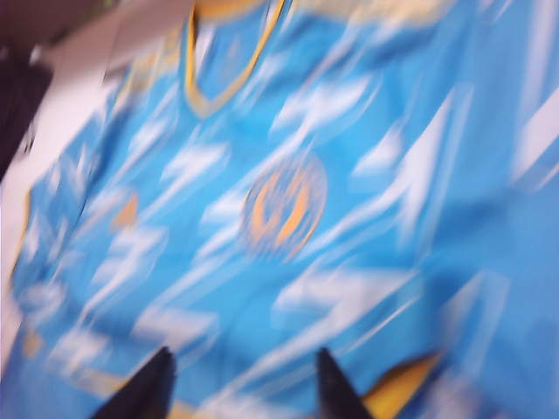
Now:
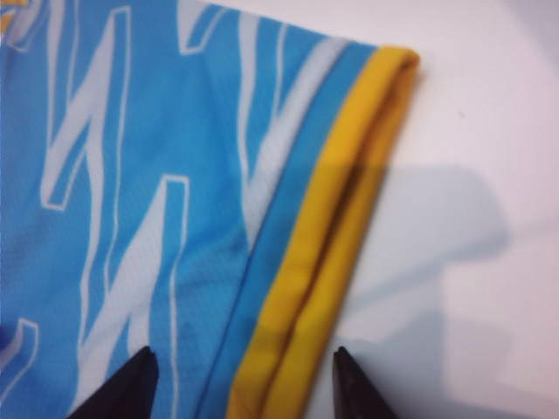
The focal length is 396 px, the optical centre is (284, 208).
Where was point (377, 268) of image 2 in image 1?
out of view
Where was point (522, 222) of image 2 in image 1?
out of view
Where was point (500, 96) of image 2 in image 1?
out of view
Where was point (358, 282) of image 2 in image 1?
out of view
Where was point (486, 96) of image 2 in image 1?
out of view
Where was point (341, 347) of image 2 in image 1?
on the gripper
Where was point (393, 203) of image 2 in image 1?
out of view
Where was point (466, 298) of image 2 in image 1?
out of view
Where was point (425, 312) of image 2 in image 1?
out of view
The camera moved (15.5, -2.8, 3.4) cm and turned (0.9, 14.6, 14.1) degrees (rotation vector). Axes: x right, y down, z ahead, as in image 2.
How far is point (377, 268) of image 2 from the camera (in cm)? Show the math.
Match in image 1: out of view, so can't triangulate
Depth by eye ≈ 11.0 cm
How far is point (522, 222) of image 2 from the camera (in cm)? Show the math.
Match in image 1: out of view, so can't triangulate
Depth by eye ≈ 9.6 cm
